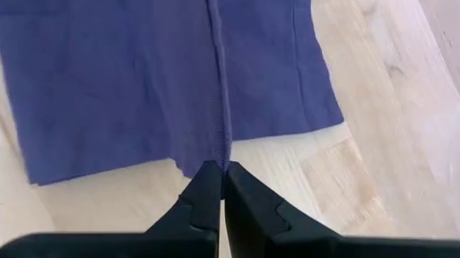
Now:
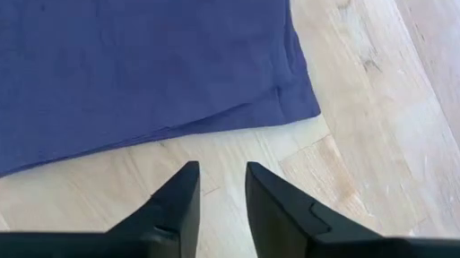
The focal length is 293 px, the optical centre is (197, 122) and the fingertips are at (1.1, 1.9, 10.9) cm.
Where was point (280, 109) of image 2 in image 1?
[304, 118]
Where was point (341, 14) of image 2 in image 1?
[366, 21]
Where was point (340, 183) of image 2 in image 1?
[361, 186]
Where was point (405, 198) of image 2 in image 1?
[429, 203]
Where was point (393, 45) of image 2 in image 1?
[418, 51]
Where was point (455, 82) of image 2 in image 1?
out of view
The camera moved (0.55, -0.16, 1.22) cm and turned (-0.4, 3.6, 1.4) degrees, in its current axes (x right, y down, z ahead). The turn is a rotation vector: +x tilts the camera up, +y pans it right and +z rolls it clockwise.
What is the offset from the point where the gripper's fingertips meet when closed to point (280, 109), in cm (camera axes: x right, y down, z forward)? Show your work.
Match in image 1: (304, 118)
Lens distortion: small
With the camera's turn undone = (304, 118) rotated by (0.4, -3.6, -1.4) degrees = (283, 114)
Parallax in y = 114 − 109 = 5 px, too small to triangulate
Estimated depth ≈ 21.4 cm
Right of the camera = (x − centre x) × depth ÷ focal length = (280 − 197) × 21.4 ÷ 293 = 6.1 cm
Down from the camera = (y − centre y) × depth ÷ focal length = (109 − 122) × 21.4 ÷ 293 = -0.9 cm
From the fingertips = (right, down, depth) − fingertips = (6.1, -0.9, 21.4) − (1.1, 1.9, 10.9) = (5.0, -2.8, 10.5) cm
Between the fingers? no
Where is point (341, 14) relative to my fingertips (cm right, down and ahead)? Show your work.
Match in image 1: (366, 21)
Lens distortion: small
With the camera's turn undone = (366, 21) rotated by (0.4, -3.6, -1.4) degrees = (340, 18)
Parallax in y = 18 − 14 = 4 px, too small to triangulate
Estimated depth ≈ 22.0 cm
Right of the camera = (x − centre x) × depth ÷ focal length = (341 − 197) × 22.0 ÷ 293 = 10.8 cm
Down from the camera = (y − centre y) × depth ÷ focal length = (14 − 122) × 22.0 ÷ 293 = -8.1 cm
From the fingertips = (right, down, depth) − fingertips = (10.8, -8.1, 22.0) − (1.1, 1.9, 10.9) = (9.7, -10.0, 11.1) cm
Between the fingers? no
